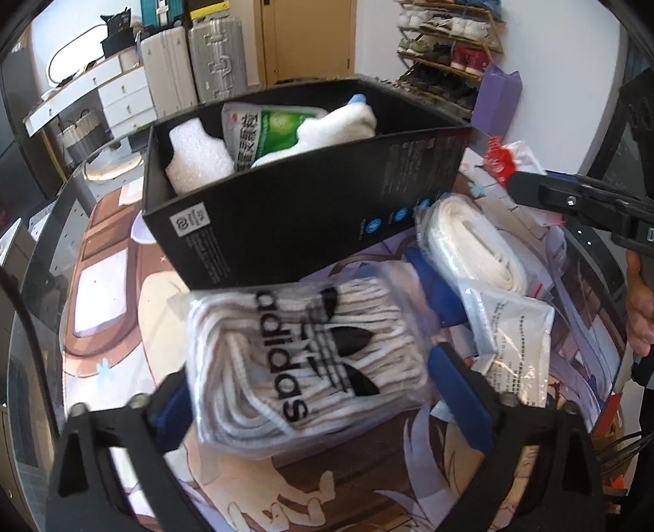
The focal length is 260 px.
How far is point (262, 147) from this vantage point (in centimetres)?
15.2

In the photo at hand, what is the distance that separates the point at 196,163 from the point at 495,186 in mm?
268

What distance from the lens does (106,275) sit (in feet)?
0.465

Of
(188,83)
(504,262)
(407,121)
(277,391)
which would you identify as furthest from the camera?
(188,83)

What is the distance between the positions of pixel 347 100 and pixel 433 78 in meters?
1.631

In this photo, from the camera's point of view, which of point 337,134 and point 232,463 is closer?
point 232,463

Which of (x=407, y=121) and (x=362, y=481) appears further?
(x=407, y=121)

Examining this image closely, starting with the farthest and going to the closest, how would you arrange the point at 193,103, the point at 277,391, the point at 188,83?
the point at 193,103, the point at 188,83, the point at 277,391

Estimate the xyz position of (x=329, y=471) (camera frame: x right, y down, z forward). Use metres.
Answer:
(0.001, 0.087, 0.084)

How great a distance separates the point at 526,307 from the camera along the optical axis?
0.112m

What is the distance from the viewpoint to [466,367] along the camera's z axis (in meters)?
0.082

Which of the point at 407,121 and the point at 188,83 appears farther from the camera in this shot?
the point at 188,83

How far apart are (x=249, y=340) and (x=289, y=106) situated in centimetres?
18.4

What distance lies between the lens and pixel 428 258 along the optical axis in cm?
14.8

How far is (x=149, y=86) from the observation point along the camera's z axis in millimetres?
1038

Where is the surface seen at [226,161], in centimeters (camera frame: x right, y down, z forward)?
(-6.0, -6.3, 13.8)

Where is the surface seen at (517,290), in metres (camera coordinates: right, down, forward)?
(0.114, 0.014, 0.123)

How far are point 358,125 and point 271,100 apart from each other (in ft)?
0.275

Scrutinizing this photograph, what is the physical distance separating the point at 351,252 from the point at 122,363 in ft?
0.504

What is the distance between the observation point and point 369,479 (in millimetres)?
81

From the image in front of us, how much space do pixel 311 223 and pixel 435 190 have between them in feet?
0.295

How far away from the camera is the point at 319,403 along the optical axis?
74 millimetres

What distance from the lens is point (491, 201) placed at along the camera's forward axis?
0.201 metres
